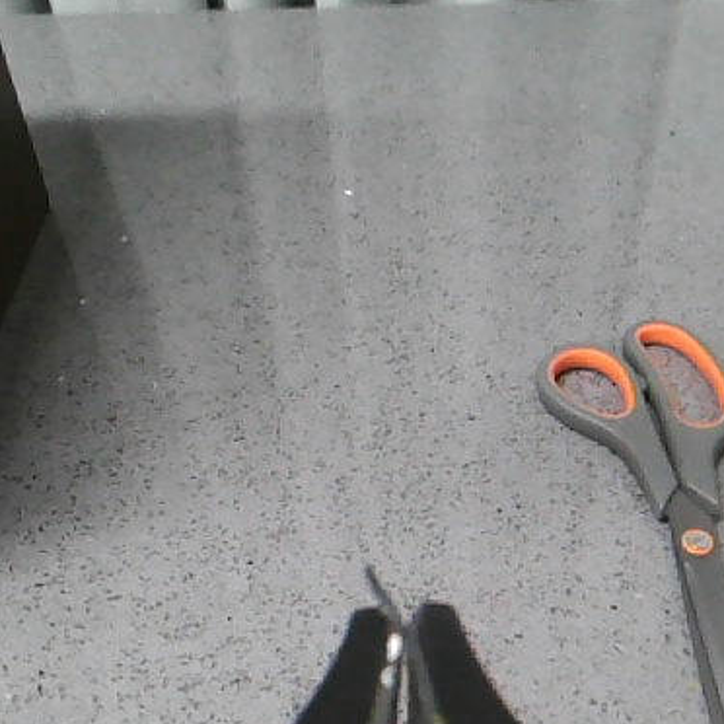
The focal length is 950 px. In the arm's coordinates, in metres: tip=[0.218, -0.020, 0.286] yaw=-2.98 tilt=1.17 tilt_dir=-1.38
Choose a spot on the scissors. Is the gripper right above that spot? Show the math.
Scissors: at (682, 493)
Where the gripper would land: below the picture
Gap right in the picture ≈ 0.089 m
Gap up in the picture ≈ 0.168 m
Picture right, in the arm's axes = (cos(yaw), sin(yaw)) = (cos(-2.98), sin(-2.98)) = (-0.987, -0.161)
Picture up, in the arm's axes = (-sin(yaw), cos(yaw)) = (0.161, -0.987)
Move = gap right × picture right + gap up × picture up = 0.089 × (-0.987, -0.161) + 0.168 × (0.161, -0.987) = (-0.061, -0.180) m
Goal = tip + move = (0.218, -0.020) + (-0.061, -0.180) = (0.157, -0.200) m
Distance to move = √((-0.061)² + (-0.180)²) = 0.190 m
Lined up (within 0.02 m)? 0.190 ≥ 0.02, so no
